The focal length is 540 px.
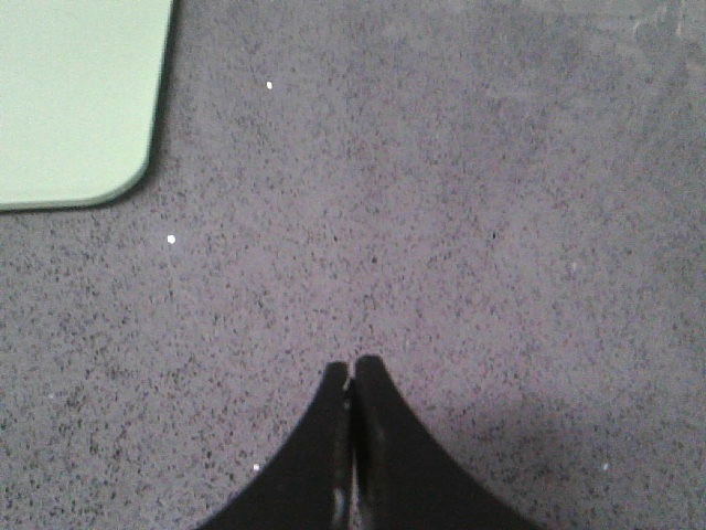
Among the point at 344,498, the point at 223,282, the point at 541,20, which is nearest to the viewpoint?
the point at 344,498

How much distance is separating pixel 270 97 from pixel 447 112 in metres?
0.123

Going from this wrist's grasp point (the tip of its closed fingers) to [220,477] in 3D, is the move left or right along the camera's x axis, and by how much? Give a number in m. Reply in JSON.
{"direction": "left", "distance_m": 0.061}

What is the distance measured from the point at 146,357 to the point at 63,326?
0.048 metres

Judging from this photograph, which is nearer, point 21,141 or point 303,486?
point 303,486

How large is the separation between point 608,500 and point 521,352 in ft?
0.244

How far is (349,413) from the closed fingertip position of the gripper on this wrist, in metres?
0.026

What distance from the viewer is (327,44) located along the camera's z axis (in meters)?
0.413

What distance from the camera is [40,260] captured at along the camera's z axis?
303 mm

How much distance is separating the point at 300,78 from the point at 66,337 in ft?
0.752

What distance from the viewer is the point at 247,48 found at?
1.342 feet

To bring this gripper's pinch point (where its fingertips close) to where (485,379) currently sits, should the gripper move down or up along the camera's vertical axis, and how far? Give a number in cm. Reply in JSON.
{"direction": "down", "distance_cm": 3.1}

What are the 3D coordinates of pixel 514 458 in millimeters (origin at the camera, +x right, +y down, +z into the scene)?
(76, 95, 252)

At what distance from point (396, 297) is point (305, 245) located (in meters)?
0.061

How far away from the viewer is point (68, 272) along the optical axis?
11.79 inches

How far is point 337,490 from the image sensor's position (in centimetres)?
7.0

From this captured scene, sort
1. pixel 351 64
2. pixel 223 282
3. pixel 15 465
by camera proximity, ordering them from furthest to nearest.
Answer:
1. pixel 351 64
2. pixel 223 282
3. pixel 15 465

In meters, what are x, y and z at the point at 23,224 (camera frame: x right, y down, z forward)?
(-0.187, -0.016, 0.315)

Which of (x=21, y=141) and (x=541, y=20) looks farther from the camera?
(x=541, y=20)

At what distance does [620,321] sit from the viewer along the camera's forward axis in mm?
292

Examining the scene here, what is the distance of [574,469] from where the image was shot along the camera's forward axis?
0.822 ft

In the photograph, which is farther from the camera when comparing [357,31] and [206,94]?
[357,31]

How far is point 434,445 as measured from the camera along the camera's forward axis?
0.080 m

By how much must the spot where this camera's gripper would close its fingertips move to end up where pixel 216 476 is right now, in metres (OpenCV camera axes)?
(-0.062, 0.068, 0.128)

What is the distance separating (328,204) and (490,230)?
0.322 ft

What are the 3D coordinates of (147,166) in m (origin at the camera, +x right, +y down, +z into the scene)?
(-0.127, -0.054, 0.342)

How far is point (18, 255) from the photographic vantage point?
304 mm
